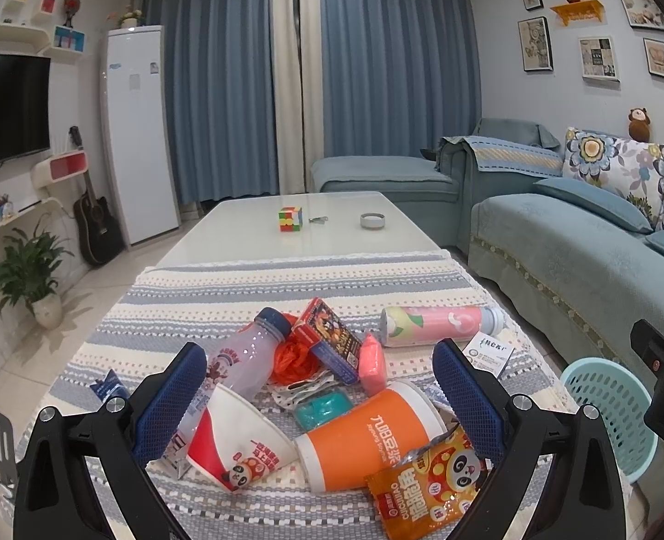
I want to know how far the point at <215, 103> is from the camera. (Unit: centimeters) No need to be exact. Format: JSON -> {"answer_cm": 183}
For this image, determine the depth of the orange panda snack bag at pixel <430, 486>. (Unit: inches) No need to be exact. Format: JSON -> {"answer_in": 6}
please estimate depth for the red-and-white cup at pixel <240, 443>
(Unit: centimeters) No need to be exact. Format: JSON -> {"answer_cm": 18}
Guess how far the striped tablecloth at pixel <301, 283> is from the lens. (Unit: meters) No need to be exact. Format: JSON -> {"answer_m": 0.51}
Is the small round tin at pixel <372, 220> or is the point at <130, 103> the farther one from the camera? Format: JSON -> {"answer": "point at <130, 103>"}
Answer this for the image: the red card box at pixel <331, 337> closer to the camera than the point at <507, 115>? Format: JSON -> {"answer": true}
